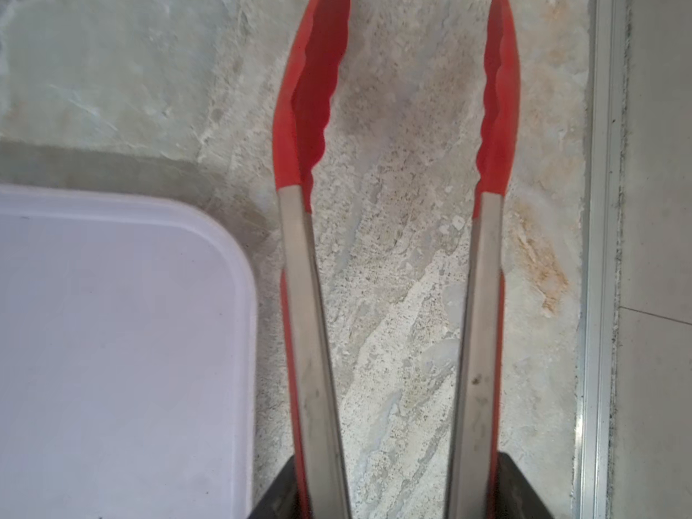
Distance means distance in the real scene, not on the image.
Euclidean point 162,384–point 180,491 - 4.3 cm
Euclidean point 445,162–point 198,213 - 10.4 cm
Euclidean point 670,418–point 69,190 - 31.6 cm
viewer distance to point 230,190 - 15.6 cm
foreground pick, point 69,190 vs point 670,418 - point 69,190
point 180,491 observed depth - 16.0 cm
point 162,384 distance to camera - 15.6 cm
